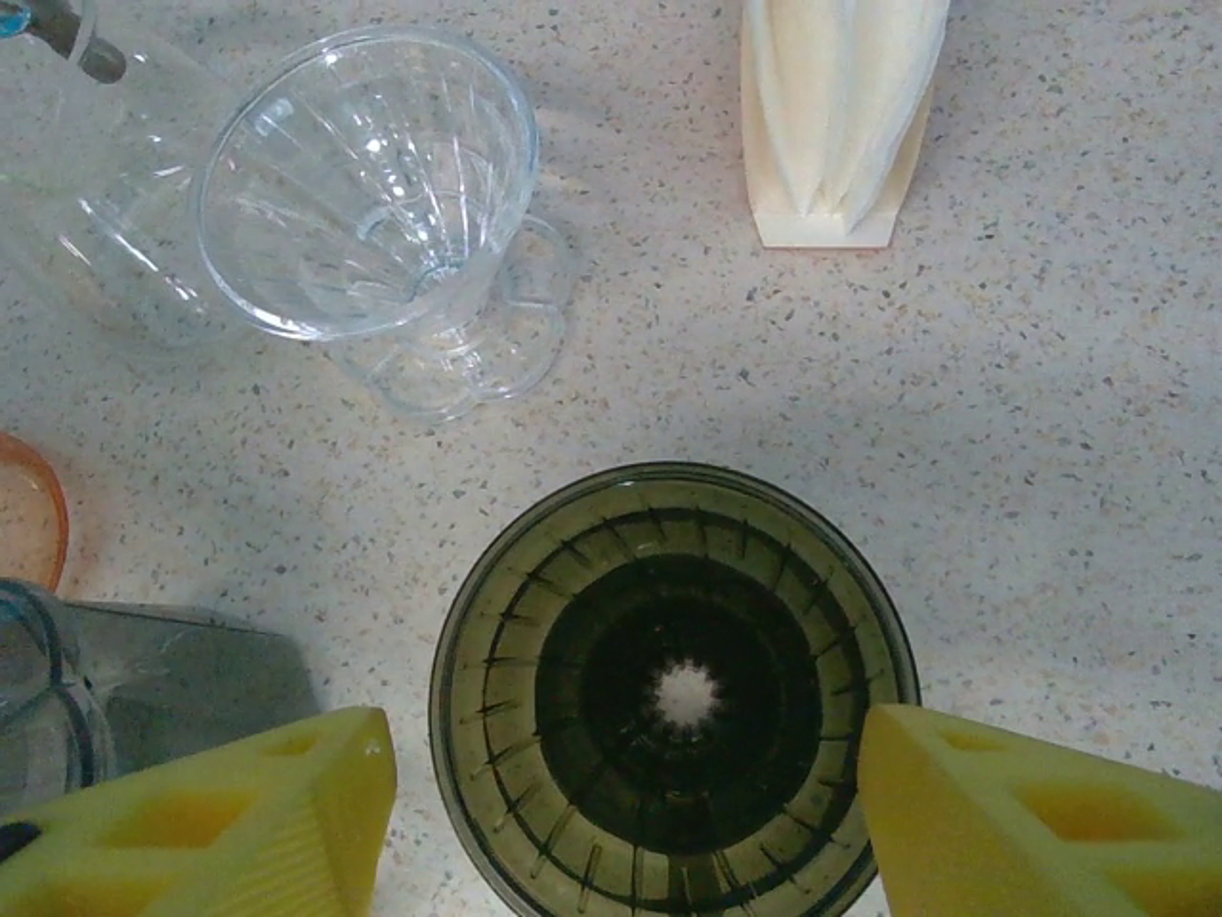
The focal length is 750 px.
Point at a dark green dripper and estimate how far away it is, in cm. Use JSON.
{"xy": [671, 554], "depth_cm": 19.6}
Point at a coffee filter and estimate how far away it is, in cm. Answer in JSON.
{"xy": [841, 106], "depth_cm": 23.2}
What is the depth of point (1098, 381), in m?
0.248
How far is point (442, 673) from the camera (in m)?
0.168
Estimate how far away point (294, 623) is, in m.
0.265
